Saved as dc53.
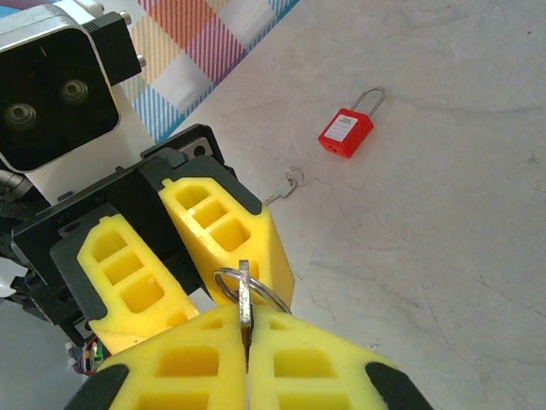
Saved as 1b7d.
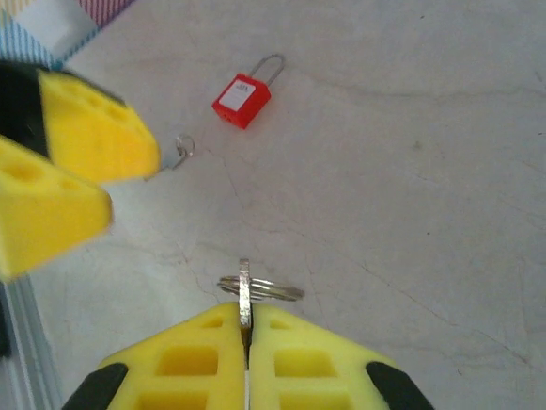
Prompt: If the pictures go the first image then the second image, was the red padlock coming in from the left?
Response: no

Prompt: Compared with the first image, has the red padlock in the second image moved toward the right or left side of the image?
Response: left

